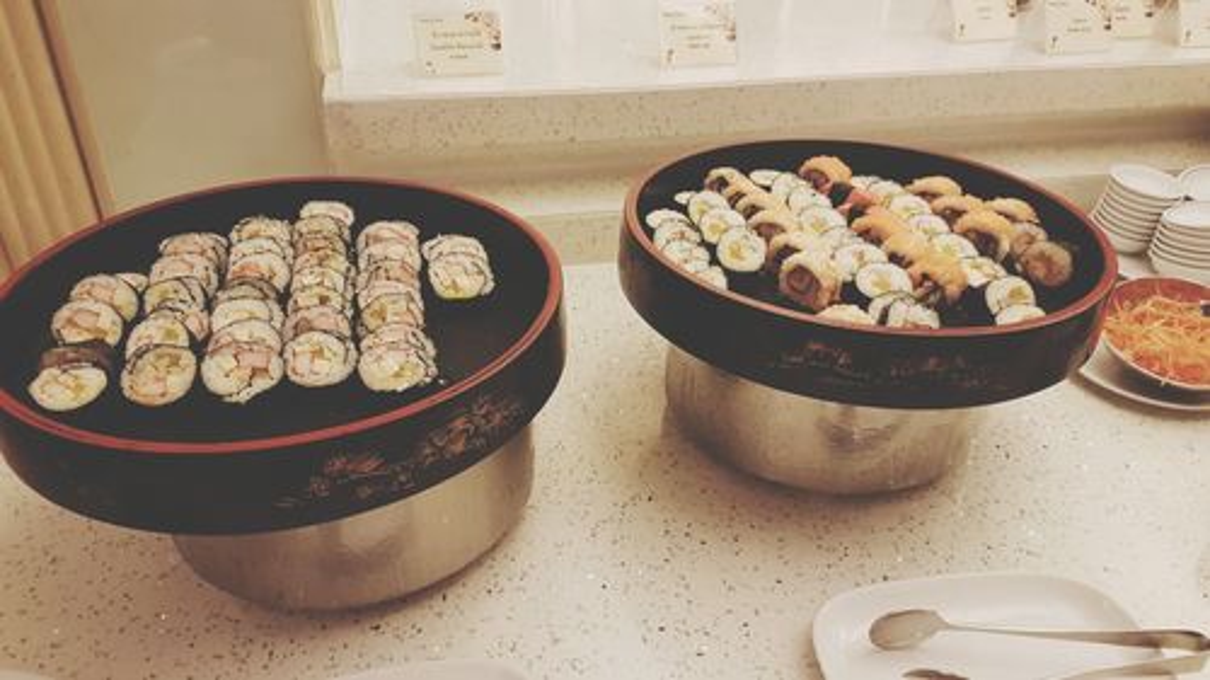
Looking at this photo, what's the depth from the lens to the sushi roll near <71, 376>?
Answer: About 38.6 inches.
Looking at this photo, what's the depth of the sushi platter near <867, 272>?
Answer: About 44.2 inches.
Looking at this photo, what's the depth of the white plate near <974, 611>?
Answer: About 41.1 inches.
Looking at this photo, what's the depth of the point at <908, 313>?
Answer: About 42.0 inches.
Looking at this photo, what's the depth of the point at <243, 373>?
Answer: About 39.4 inches.
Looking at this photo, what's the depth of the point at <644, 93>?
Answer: About 57.0 inches.
